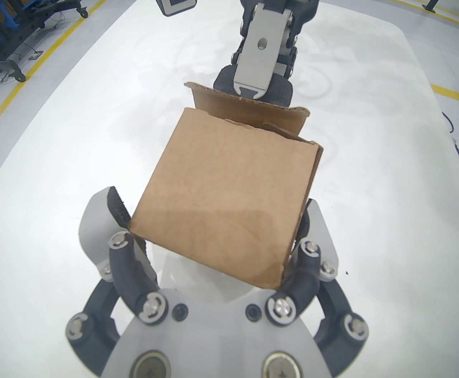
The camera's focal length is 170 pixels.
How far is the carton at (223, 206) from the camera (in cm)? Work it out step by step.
Physical size ≈ 9.3 cm
Endpoints: (201, 263), (264, 103)
Apparent size = √((264 − 201)² + (263 − 103)²) = 172 px
Distance from the camera = focal length × physical size / apparent size = 170 × 9.3 / 172 = 9.2 cm
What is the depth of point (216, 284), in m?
0.149
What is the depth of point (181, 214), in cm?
8.9
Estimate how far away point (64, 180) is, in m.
0.184
